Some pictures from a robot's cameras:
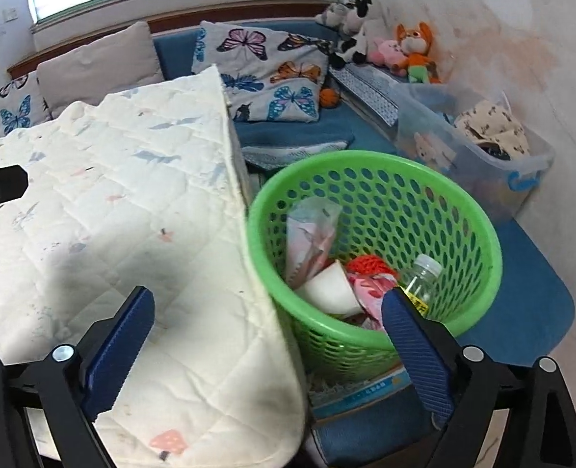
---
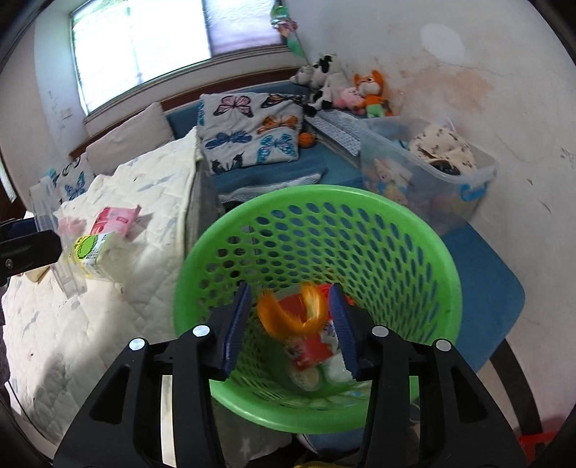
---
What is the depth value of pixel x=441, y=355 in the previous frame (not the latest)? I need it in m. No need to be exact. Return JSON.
{"answer_m": 0.07}
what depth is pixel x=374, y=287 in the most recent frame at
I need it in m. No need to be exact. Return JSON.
{"answer_m": 0.31}
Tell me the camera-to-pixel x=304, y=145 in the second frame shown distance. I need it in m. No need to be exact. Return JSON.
{"answer_m": 1.11}
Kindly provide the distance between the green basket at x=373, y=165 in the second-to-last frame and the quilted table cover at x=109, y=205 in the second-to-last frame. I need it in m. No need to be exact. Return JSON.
{"answer_m": 0.34}
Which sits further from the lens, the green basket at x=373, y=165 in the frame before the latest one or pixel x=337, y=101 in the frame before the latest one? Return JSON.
{"answer": "pixel x=337, y=101 in the frame before the latest one"}
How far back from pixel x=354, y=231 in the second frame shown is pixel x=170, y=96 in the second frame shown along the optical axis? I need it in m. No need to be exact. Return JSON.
{"answer_m": 1.13}
